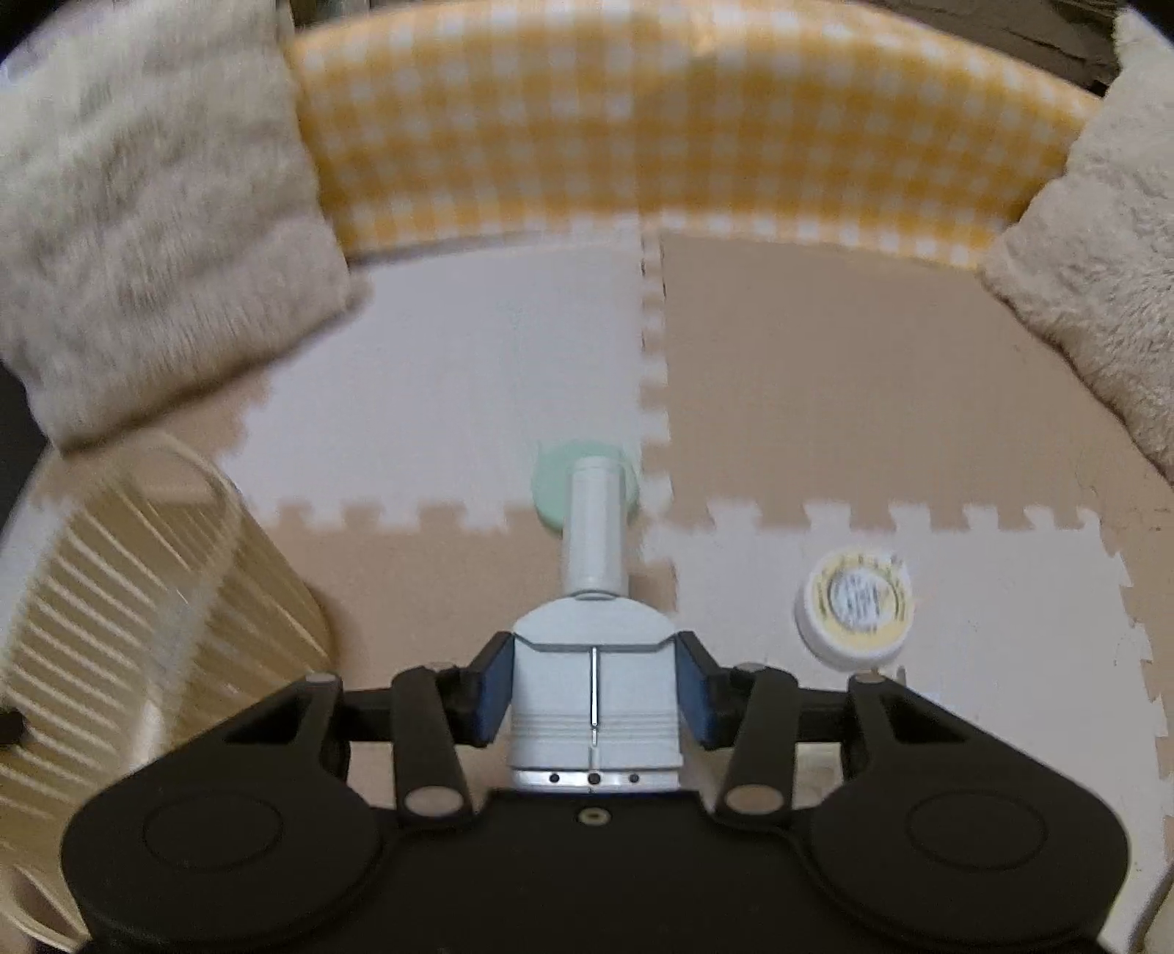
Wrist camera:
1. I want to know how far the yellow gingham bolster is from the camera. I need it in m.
Looking through the camera, the yellow gingham bolster is about 0.307 m away.
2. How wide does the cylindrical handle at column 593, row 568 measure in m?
Side to side, the width of the cylindrical handle at column 593, row 568 is about 0.017 m.
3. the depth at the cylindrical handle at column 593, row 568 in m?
The photo places the cylindrical handle at column 593, row 568 at a depth of 0.142 m.
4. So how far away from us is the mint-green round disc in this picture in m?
The camera's distance to the mint-green round disc comes out to 0.256 m.
